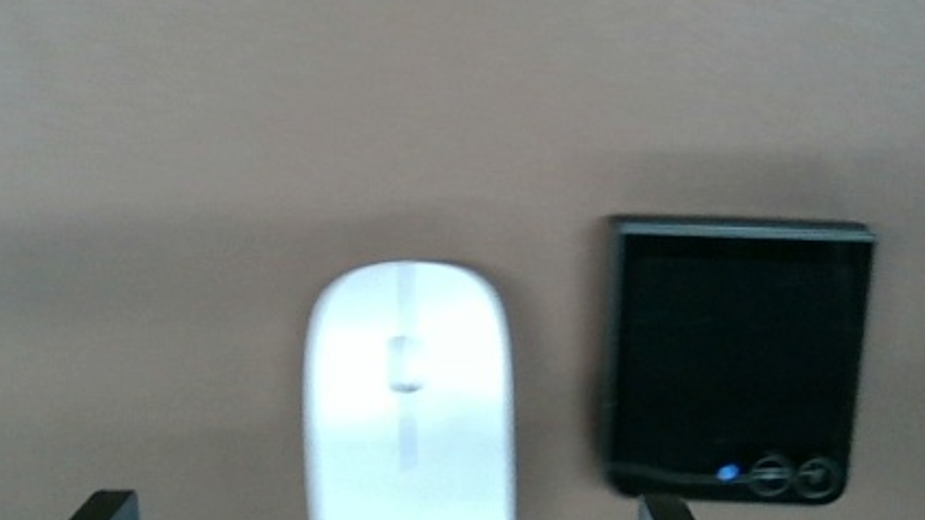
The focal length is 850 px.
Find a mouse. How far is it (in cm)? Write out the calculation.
Position in the image: (407, 355)
Opposite edges: (304, 442), (512, 438)
Apparent size = √((512 - 304)² + (442 - 438)²) = 208 px
Physical size ≈ 5.8 cm
Distance from the camera = focal length × physical size / apparent size = 850 × 5.8 / 208 = 23.7 cm
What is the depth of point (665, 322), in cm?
23.9
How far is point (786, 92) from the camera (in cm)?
24.0
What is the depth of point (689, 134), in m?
0.24
